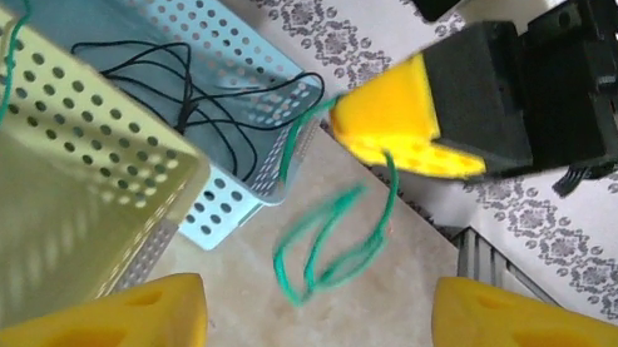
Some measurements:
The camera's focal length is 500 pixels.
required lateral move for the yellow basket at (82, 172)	left
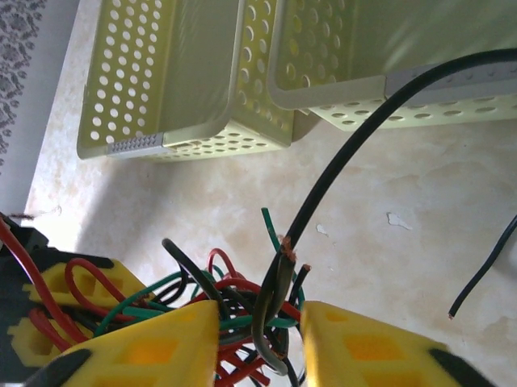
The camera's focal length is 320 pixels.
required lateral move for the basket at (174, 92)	left
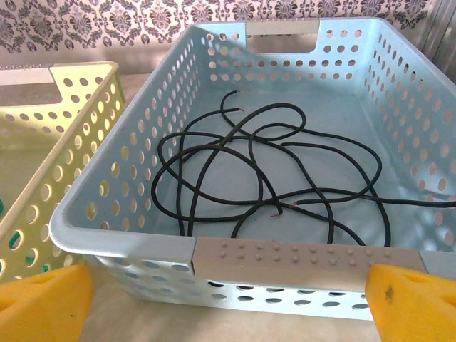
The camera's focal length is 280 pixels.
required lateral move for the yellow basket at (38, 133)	left
